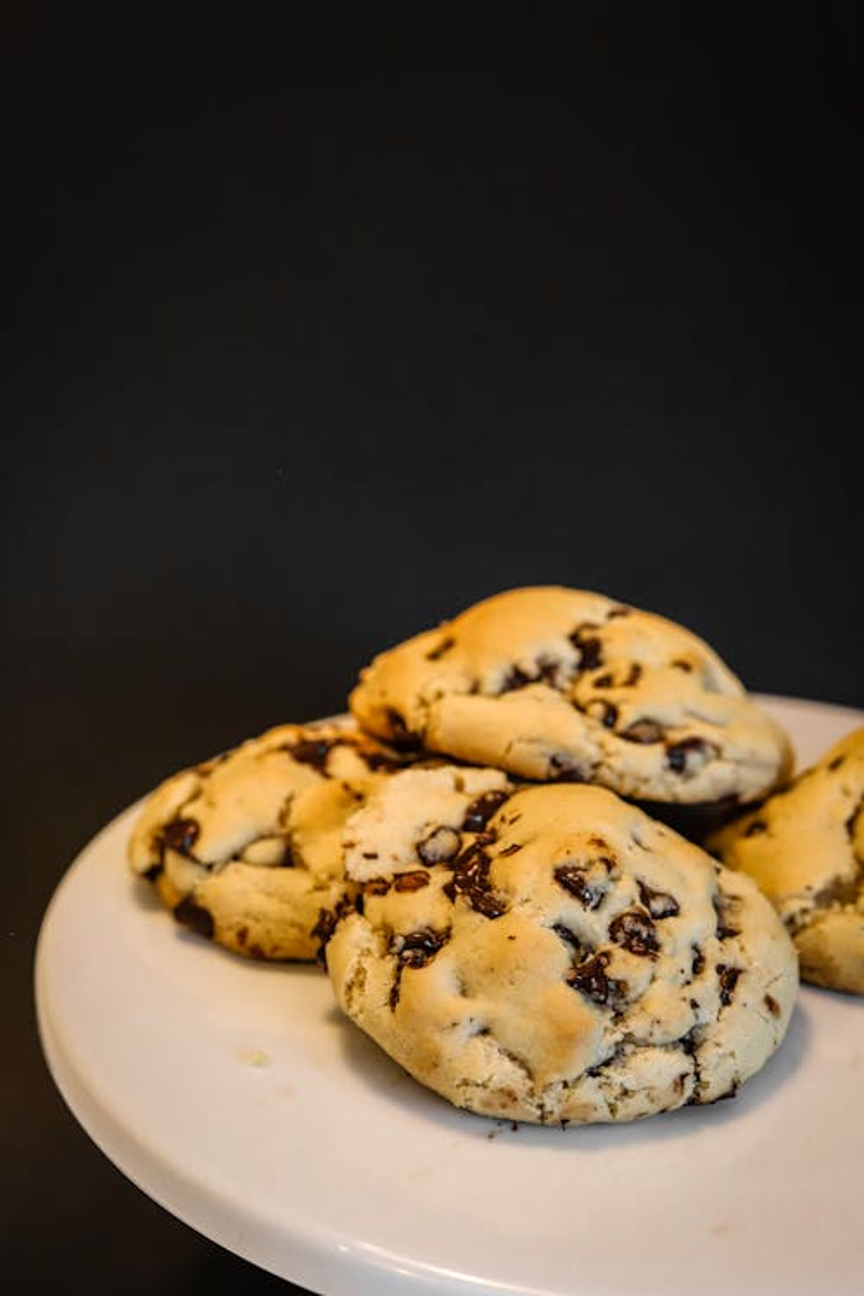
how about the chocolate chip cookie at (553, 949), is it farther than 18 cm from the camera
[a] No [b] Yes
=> b
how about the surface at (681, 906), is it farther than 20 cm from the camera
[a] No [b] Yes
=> b
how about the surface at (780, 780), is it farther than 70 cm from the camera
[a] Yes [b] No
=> b
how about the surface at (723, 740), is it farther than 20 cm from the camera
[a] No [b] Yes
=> b
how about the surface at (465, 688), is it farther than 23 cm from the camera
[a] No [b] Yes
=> b
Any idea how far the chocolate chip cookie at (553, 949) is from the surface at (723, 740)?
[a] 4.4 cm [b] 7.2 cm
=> b
